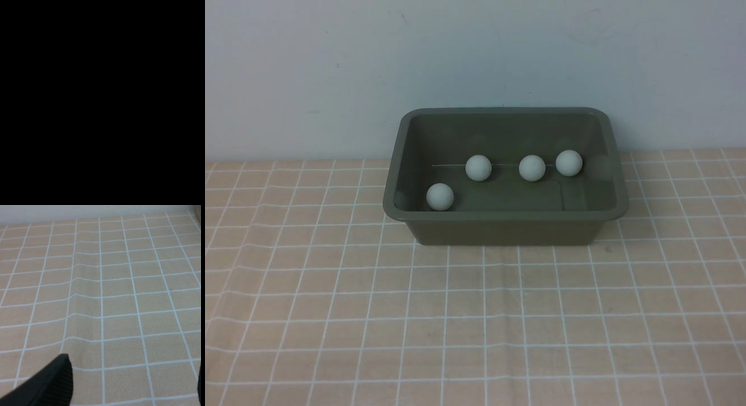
Question: Give me the depth of pixel [25, 255].
Answer: Looks like 43.4 cm.

Question: Is pixel [111, 350] nearer to the camera than pixel [23, 245], or the other way round?
Answer: It looks like pixel [111, 350] is nearer.

Question: Checking: how far is pixel [4, 335] from my camera right now?
Answer: Its depth is about 30.6 cm.

Question: Is pixel [37, 299] set back farther from the camera than pixel [64, 353]?
Answer: Yes

Question: Pixel [68, 294]: less than 60 cm from camera?
Answer: Yes

